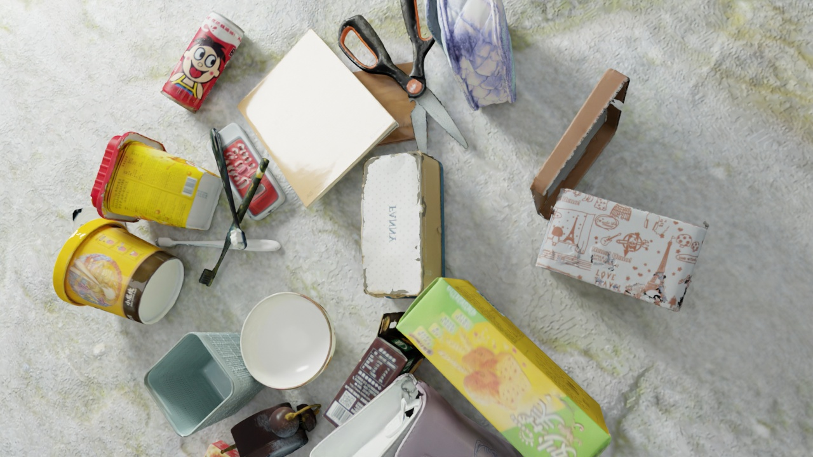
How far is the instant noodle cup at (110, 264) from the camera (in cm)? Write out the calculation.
Edge pixels: (59, 253), (182, 286)
Real size across the view ≈ 16.4 cm
Size in the image = √((182 − 59)² + (286 − 253)²) = 127 px
Focal length ≈ 580 px
Depth = focal length × real size ÷ size in the image = 580 × 16.4 ÷ 127 = 74.9 cm
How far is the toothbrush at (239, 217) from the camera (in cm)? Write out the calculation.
Edge pixels: (268, 160), (203, 284)
Real size across the view ≈ 18.2 cm
Size in the image = √((268 − 203)² + (284 − 160)²) = 140 px
Depth = focal length × real size ÷ size in the image = 580 × 18.2 ÷ 140 = 75.4 cm
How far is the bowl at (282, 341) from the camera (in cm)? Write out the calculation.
Edge pixels: (286, 291), (286, 390)
Real size across the view ≈ 11.9 cm
Size in the image = 390 − 291 = 99 px
Depth = focal length × real size ÷ size in the image = 580 × 11.9 ÷ 99 = 69.7 cm
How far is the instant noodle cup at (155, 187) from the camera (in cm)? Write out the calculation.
Edge pixels: (99, 168), (216, 207)
Real size across the view ≈ 16.0 cm
Size in the image = √((216 − 99)² + (207 − 168)²) = 123 px
Depth = focal length × real size ÷ size in the image = 580 × 16.0 ÷ 123 = 75.4 cm
